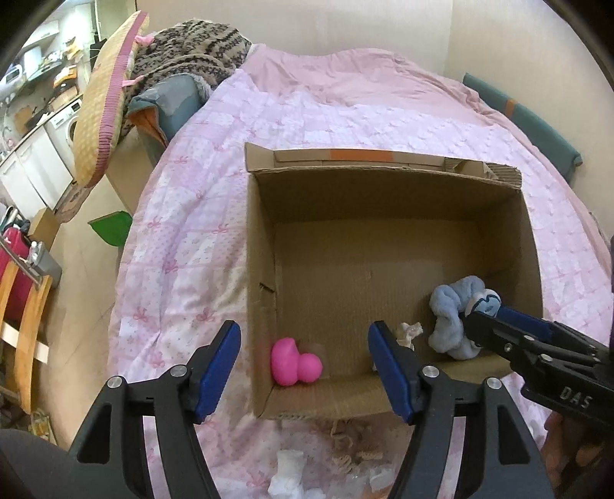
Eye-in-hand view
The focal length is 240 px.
Where along the depth axis is the spot at (366,319), counting from the camera?
[A] 24.5 cm
[B] 35.7 cm
[A] 24.5 cm
What's the additional depth of the spot at (432,156) compared with the open cardboard box at (387,184)?
[A] 13.3 cm
[B] 2.9 cm
[C] 6.2 cm
[A] 13.3 cm
the camera and the spot at (352,213) less than 42 cm apart?
[A] Yes
[B] No
[A] Yes
How far away does the spot at (333,99) sit from the point where this was shot?
[A] 43.7 cm
[B] 77.2 cm
[B] 77.2 cm
Assess if the spot at (201,203) is at a larger distance from the camera than the bed at (345,126).
[A] No
[B] Yes
[A] No
Which one is closer up, the spot at (262,371) or the spot at (342,431)?
[A] the spot at (262,371)
[B] the spot at (342,431)
[A] the spot at (262,371)
If you measured straight from the open cardboard box at (387,184) to the bed at (345,126) with a ruler, what would you get?
[A] 33.0 cm
[B] 48.1 cm
[B] 48.1 cm
